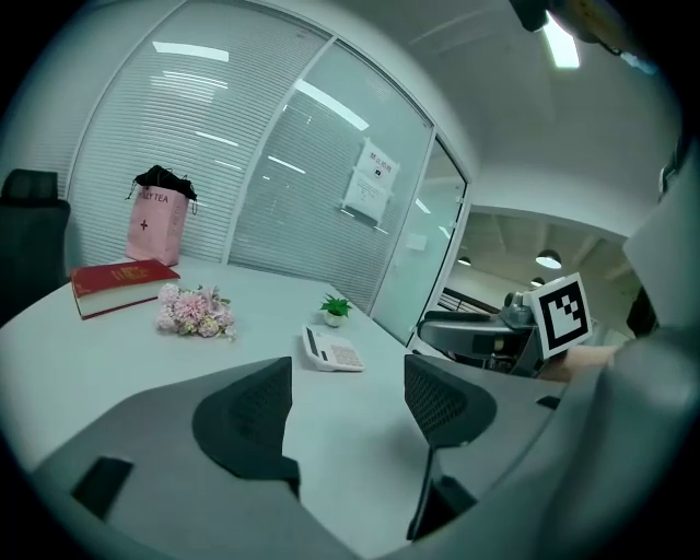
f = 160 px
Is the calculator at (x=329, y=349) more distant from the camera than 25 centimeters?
Yes
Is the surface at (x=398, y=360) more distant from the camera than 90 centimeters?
No
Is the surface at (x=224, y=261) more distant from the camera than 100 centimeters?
No
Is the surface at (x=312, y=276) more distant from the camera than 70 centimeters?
Yes
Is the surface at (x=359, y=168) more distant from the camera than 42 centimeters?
Yes
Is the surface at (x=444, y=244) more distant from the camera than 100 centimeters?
Yes
